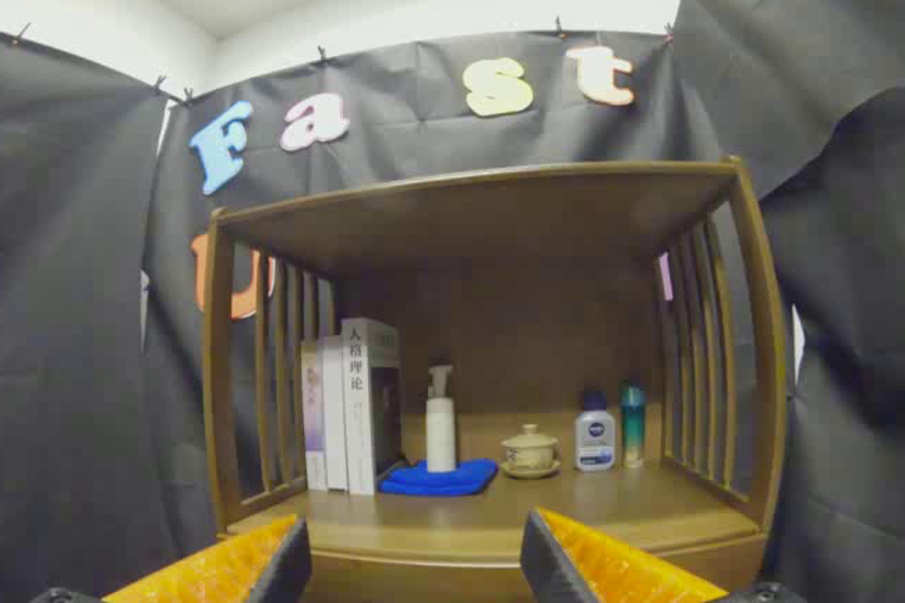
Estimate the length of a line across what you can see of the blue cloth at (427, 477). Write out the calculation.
True size ≈ 14.0 cm
Edges: (385, 477), (491, 477)
Size in the image = 491 - 385 = 106 px
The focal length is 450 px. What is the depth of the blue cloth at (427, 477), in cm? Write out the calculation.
Depth = focal length · true size / size in the image = 450 · 14.0 / 106 = 59.4 cm
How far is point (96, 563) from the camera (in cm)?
79.4
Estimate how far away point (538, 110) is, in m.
1.049
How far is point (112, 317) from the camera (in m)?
1.008
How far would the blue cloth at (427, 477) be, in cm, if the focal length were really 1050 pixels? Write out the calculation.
Depth = focal length · true size / size in the image = 1050 · 14.0 / 106 = 138.7 cm
